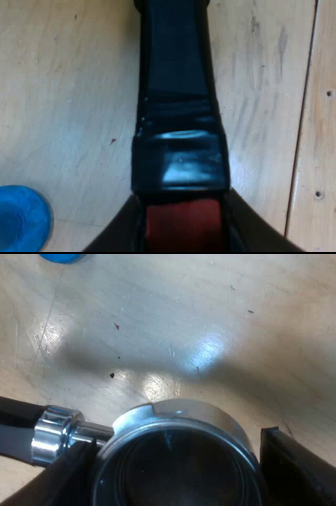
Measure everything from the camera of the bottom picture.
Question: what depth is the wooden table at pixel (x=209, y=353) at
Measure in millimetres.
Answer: About 236 mm.

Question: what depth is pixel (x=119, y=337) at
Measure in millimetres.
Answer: About 249 mm.

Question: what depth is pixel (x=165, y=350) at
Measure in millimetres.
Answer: About 243 mm.

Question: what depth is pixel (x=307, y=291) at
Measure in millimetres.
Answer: About 216 mm.

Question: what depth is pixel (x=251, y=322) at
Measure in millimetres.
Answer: About 226 mm.

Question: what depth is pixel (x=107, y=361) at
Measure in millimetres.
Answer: About 255 mm.

